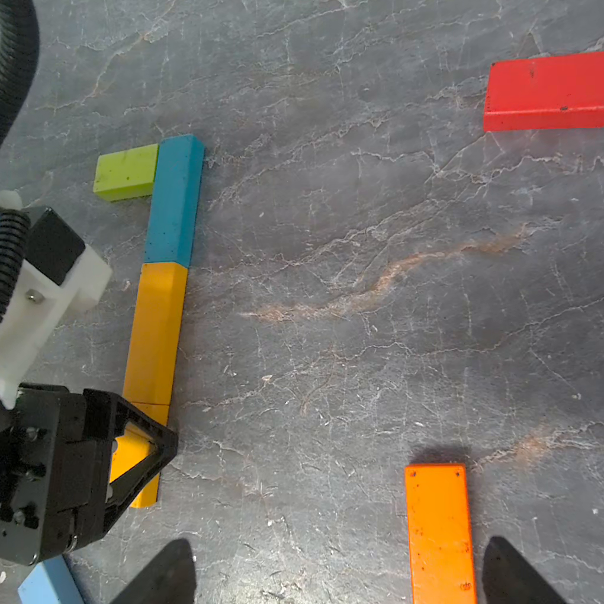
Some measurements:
<question>Please report the distance between the lens and the short green block. Report lengths in meters.</question>
<answer>0.302 m</answer>
<question>So how far away from us is the flat teal-blue wooden bar in this picture (meters)?</question>
<answer>0.281 m</answer>
<question>Check whether the short green block measures more than 0.02 m from side to side. Write 1 for yes and 0 for no.</question>
<answer>1</answer>
<question>Not the pixel distance, the real one: how far is the flat teal-blue wooden bar at (173, 199) from the short green block at (124, 173) (meters)?</question>
<answer>0.056 m</answer>
